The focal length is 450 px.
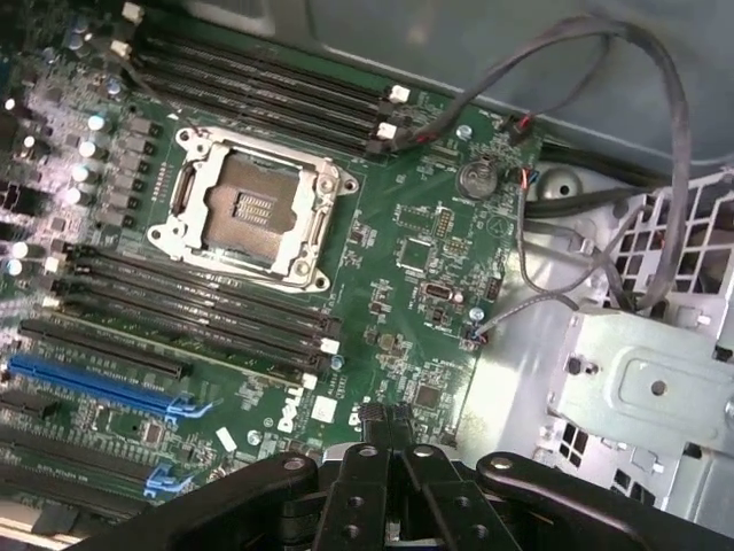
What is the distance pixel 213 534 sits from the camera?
0.082 meters

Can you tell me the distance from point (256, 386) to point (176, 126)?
0.150 metres

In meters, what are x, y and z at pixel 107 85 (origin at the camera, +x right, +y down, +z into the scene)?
(-0.143, -0.108, 0.246)

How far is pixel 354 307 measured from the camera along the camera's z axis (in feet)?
0.826

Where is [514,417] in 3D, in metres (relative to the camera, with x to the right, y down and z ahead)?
(0.087, 0.079, 0.263)

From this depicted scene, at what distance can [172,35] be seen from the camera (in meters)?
0.245

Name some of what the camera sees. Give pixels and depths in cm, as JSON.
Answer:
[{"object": "empty processor socket", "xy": [252, 207], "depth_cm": 24.8}, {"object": "motherboard", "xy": [401, 229], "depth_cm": 25.2}]

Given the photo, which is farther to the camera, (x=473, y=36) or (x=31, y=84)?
(x=31, y=84)

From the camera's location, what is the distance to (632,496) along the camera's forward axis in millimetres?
199

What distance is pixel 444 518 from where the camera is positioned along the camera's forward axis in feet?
0.260

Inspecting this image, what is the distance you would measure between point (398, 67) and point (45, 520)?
0.986 ft

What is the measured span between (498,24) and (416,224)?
10.4 cm

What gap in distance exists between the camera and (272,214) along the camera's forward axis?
24.7cm

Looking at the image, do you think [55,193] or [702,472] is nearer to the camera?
[702,472]

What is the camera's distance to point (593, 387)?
0.175 meters

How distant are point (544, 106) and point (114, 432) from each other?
29.4 cm

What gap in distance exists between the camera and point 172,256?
0.244 m

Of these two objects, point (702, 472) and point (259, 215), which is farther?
point (259, 215)
